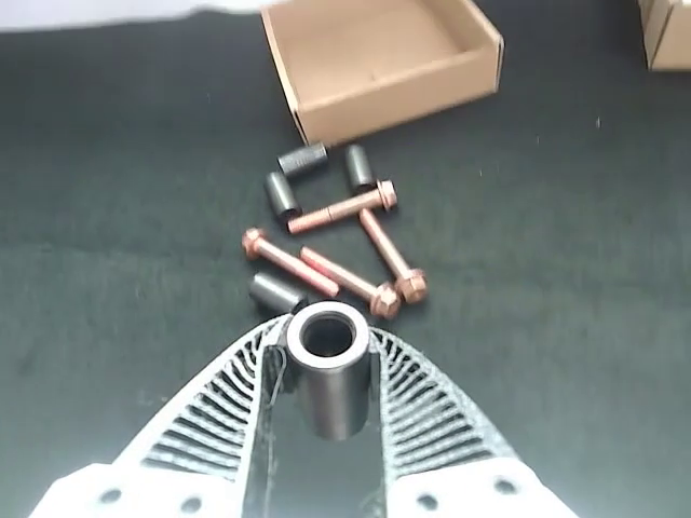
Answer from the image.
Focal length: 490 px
Prompt: Say whether the dark grey metal sleeve at x=332, y=393 sits closer to the lens than the black table at x=561, y=270 does. Reply YES or NO.
Response: YES

Prompt: Can you tell how far pixel x=300, y=373 is from the camera? Report lengths in m.
Response: 0.116

Prompt: Is pixel x=555, y=122 or is pixel x=580, y=412 the farther one from the camera?
Response: pixel x=555, y=122

Prompt: pixel x=295, y=352 or pixel x=26, y=340 nearer to camera
Response: pixel x=295, y=352

Prompt: what is distance between pixel x=544, y=112 and the black table at x=561, y=270
Report lengths in m.
Response: 0.132

Prompt: Depth of the open cardboard box at x=400, y=84 from the viewer? Report lengths in m.
Response: 0.343

Prompt: Pixel x=300, y=373 is how far from the open cardboard box at x=400, y=84? Report lengths in m.
Response: 0.274

